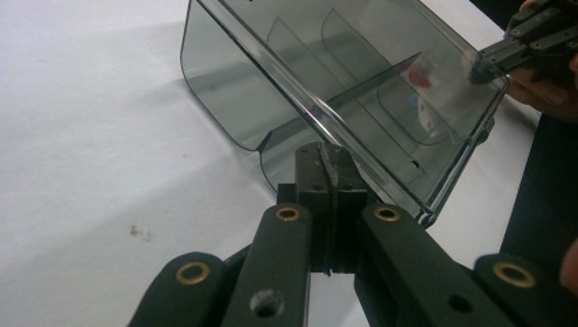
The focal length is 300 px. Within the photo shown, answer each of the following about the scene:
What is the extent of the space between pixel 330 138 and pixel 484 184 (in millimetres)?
187

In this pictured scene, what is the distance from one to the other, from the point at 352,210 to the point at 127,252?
0.257 feet

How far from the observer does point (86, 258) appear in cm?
9.6

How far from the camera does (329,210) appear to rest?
0.077 metres

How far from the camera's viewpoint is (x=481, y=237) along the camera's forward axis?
19.4cm

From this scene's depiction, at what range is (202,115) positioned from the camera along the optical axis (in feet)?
0.475

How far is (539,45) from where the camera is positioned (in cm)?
23.2

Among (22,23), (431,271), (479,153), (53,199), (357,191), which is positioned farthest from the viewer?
(479,153)

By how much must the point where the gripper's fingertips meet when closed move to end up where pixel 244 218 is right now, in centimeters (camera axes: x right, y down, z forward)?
(-2.9, 2.1, 1.5)

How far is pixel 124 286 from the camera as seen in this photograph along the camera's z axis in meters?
0.096

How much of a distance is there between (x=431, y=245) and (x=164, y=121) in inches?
4.65

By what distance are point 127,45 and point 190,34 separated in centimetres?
4.4

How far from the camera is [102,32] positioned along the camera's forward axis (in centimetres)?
14.5

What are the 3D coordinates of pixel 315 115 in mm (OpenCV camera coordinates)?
(9, -17, 104)

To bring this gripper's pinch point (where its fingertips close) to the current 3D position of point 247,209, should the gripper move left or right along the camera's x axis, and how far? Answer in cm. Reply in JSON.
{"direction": "left", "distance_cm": 2.8}

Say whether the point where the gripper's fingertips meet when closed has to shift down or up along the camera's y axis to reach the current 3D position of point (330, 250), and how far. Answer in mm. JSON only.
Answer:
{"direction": "down", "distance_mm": 21}

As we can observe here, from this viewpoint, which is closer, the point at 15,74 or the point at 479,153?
the point at 15,74

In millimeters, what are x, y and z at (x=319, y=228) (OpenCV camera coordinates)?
(8, 17, 77)

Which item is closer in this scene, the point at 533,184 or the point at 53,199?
the point at 53,199

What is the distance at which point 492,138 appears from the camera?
0.915ft

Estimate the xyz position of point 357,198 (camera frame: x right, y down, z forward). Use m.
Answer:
(0.018, 0.009, 0.076)

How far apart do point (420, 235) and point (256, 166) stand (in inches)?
3.52

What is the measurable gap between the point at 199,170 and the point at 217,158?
0.035ft

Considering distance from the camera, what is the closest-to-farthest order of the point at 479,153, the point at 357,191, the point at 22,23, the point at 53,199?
the point at 357,191 < the point at 53,199 < the point at 22,23 < the point at 479,153

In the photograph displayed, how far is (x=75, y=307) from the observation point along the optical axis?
0.088 metres

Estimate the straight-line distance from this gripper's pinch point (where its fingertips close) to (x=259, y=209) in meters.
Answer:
0.035

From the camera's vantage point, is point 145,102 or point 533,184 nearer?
point 145,102
